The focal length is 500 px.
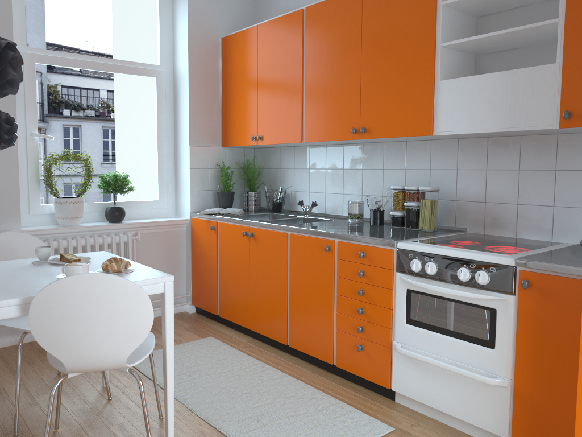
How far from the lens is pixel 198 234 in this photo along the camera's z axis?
415 cm

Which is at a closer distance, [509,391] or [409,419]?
[509,391]

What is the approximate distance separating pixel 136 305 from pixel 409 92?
190cm

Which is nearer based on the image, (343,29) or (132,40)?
(343,29)

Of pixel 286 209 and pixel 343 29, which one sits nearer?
pixel 343 29

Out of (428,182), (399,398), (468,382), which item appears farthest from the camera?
(428,182)

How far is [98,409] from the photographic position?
258 cm

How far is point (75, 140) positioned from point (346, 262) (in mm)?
2336

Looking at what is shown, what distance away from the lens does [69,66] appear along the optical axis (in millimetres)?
3780

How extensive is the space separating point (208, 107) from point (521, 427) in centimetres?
323

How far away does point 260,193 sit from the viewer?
4.43 metres

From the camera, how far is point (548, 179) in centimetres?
262

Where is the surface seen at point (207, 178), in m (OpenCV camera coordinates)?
(-0.58, -0.30, 4.32)

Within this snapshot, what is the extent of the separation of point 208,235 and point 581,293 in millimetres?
2708

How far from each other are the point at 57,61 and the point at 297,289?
2437 millimetres

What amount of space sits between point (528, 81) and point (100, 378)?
2.78 meters

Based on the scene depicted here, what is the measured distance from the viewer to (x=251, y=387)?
2836 mm

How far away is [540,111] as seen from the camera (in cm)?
230

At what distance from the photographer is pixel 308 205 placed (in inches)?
160

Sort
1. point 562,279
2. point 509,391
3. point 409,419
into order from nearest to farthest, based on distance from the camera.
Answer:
point 562,279 < point 509,391 < point 409,419

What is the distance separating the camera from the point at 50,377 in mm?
2973

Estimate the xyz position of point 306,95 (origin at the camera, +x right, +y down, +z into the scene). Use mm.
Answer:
(210, -817, 3504)

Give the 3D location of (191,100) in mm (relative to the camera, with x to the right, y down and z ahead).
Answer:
(-701, -930, 4169)
